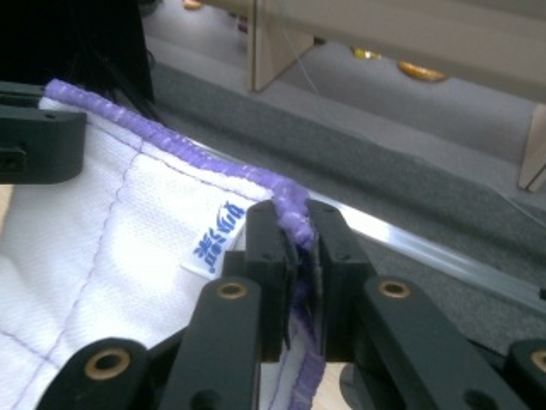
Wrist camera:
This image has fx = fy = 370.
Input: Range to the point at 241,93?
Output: About 171.3 cm
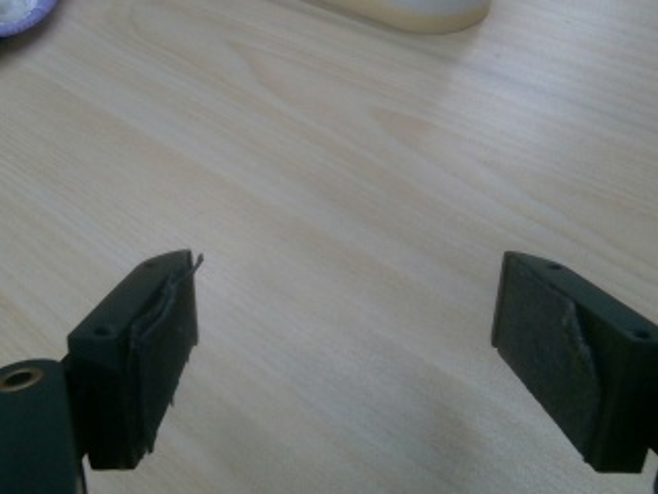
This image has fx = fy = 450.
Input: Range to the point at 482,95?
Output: About 19.9 cm
